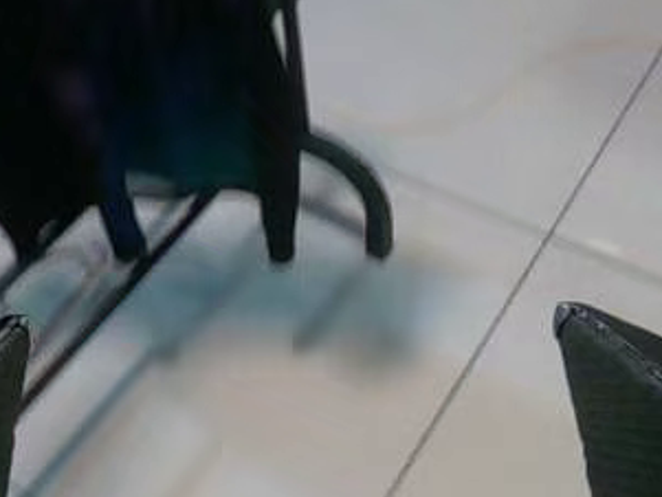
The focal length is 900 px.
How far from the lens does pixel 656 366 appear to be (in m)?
0.10

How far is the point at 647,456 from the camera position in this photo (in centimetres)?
9.5

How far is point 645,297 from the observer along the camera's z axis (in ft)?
3.15

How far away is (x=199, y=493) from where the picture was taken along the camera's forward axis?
831mm

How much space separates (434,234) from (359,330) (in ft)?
0.50

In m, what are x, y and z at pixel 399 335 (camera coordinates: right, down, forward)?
(0.068, 0.088, 0.933)

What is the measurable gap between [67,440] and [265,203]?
1.017 feet

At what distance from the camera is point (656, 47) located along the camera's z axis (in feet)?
3.95

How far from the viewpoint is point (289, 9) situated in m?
0.83

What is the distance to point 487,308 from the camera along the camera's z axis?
95.2 cm

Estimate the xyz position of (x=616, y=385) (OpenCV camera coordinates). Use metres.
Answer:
(0.031, 0.015, 0.103)

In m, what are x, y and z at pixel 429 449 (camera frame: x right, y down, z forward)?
(0.090, 0.187, 0.859)

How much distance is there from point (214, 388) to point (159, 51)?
0.38 m

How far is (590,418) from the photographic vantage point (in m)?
0.11

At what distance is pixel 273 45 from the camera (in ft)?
2.16
